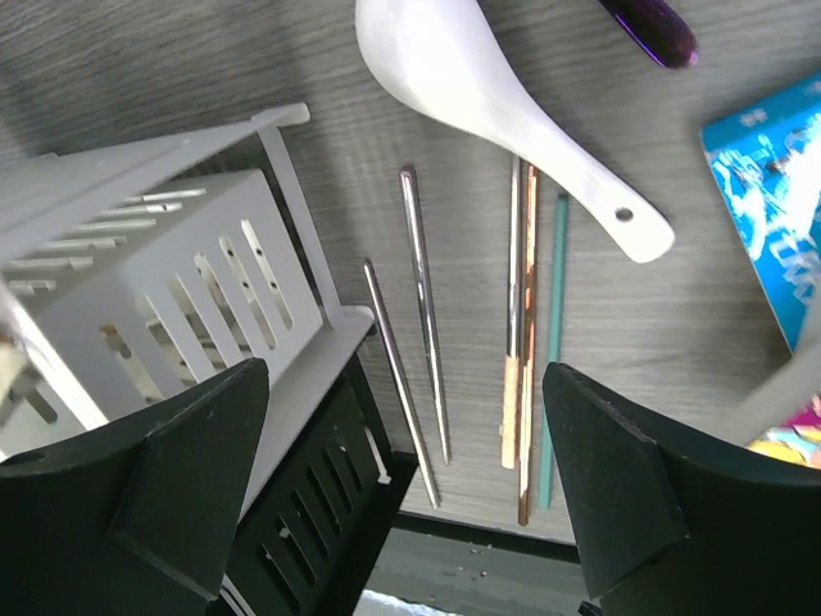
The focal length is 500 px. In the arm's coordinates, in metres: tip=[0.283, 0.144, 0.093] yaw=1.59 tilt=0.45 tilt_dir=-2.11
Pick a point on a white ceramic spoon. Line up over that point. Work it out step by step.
White ceramic spoon: pixel (431, 51)
Going straight down, the gripper lands at: (480, 244)
Offset right in the picture ≈ -0.017 m
Offset up in the picture ≈ 0.074 m
Picture right, in the arm's axes = (cos(yaw), sin(yaw)) = (cos(1.59), sin(1.59)) = (-0.019, 1.000)
Picture up, in the arm's axes = (-sin(yaw), cos(yaw)) = (-1.000, -0.019)
Move = offset right × picture right + offset up × picture up = -0.017 × (-0.019, 1.000) + 0.074 × (-1.000, -0.019) = (-0.074, -0.018) m
New position = tip + move = (0.283, 0.144) + (-0.074, -0.018) = (0.209, 0.126) m
Distance to move = √((-0.074)² + (-0.018)²) = 0.076 m
Lined up already (within 0.02 m)? 0.076 ≥ 0.02, so no
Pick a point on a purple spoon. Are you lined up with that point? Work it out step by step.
Purple spoon: pixel (651, 22)
Going straight down, the gripper lands at: (480, 244)
Offset right in the picture ≈ 0.045 m
Offset up in the picture ≈ 0.084 m
Picture right, in the arm's axes = (cos(yaw), sin(yaw)) = (cos(1.59), sin(1.59)) = (-0.019, 1.000)
Picture up, in the arm's axes = (-sin(yaw), cos(yaw)) = (-1.000, -0.019)
Move = offset right × picture right + offset up × picture up = 0.045 × (-0.019, 1.000) + 0.084 × (-1.000, -0.019) = (-0.085, 0.043) m
New position = tip + move = (0.283, 0.144) + (-0.085, 0.043) = (0.198, 0.187) m
Distance to move = √((-0.085)² + 0.043²) = 0.095 m
Lined up (within 0.02 m)? 0.095 ≥ 0.02, so no
